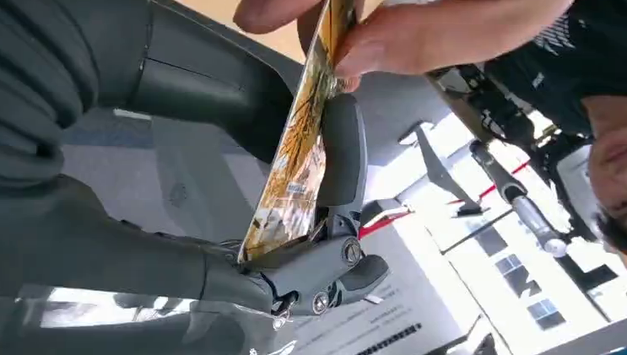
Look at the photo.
Between point (434, 311) and point (444, 230), the one that comes first in depth is point (434, 311).
The z-distance from the camera to point (429, 193) is 18.7 feet.
The camera's distance to point (516, 301) comes out to 17.3 feet.
Judging by eye, point (507, 265) is 17.7 feet from the camera.
Along the camera's viewing axis, point (522, 290) is 17.2 feet out.
Measured from the camera, point (419, 307) is 16.7 feet away.
